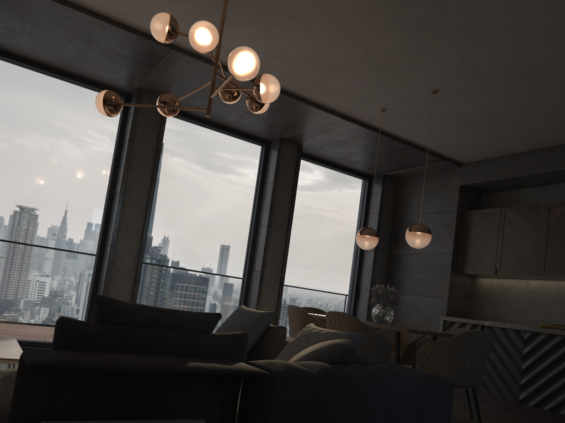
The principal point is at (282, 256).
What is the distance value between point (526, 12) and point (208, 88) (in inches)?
122

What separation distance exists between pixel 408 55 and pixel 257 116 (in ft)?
7.14

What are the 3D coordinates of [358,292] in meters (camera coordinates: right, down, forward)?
(1.18, 0.57, 7.51)

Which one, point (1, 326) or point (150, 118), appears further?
point (150, 118)

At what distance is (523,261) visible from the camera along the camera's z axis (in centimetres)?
586

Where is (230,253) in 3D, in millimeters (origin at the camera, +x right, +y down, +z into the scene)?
(-679, -40, 6409)

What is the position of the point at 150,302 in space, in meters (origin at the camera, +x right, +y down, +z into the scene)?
(-1.58, 0.56, 5.83)

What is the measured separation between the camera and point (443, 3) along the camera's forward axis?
3.39m

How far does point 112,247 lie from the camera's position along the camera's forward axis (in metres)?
5.31

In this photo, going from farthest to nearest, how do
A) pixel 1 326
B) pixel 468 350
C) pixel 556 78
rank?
pixel 1 326 > pixel 556 78 > pixel 468 350

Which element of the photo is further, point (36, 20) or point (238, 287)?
point (238, 287)

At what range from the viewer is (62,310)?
17.4 feet

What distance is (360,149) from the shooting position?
652cm

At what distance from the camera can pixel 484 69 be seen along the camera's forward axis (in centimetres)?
418

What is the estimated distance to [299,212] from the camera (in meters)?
7.00

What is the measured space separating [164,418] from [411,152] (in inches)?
211

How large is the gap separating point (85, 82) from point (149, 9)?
71.8 inches

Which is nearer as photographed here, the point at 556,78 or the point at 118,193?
the point at 556,78

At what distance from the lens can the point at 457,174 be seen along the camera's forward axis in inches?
265

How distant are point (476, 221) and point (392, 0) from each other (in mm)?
3810

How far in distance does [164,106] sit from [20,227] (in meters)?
2.63

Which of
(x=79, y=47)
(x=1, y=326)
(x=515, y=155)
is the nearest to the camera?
(x=79, y=47)

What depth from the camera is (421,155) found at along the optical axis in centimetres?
640
